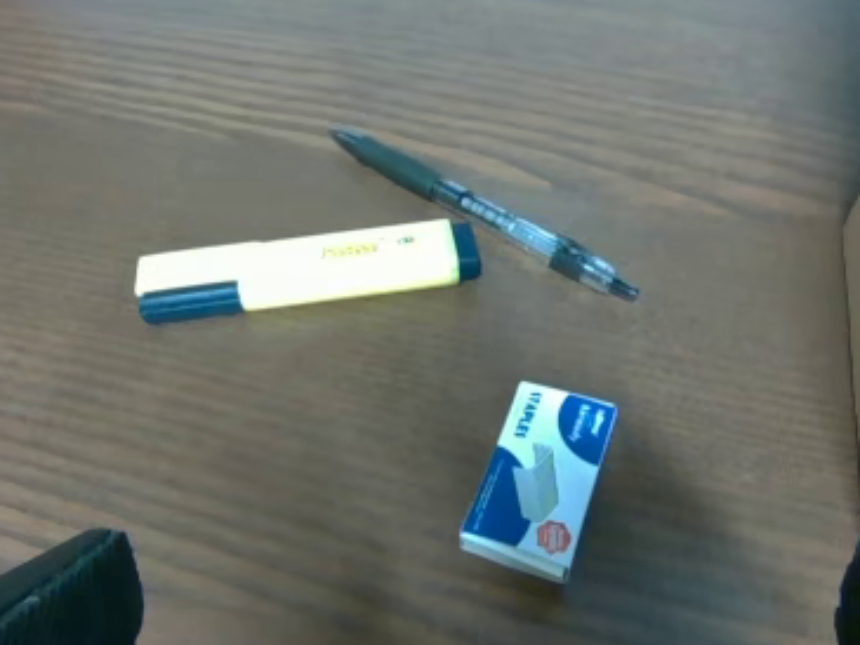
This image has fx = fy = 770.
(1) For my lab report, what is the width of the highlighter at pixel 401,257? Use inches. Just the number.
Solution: 0.9
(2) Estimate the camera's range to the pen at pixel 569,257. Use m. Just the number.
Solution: 0.279
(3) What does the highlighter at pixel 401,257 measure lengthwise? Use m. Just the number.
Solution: 0.116
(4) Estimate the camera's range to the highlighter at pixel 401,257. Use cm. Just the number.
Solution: 26.7
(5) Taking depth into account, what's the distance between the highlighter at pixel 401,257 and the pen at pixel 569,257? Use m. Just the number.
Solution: 0.061
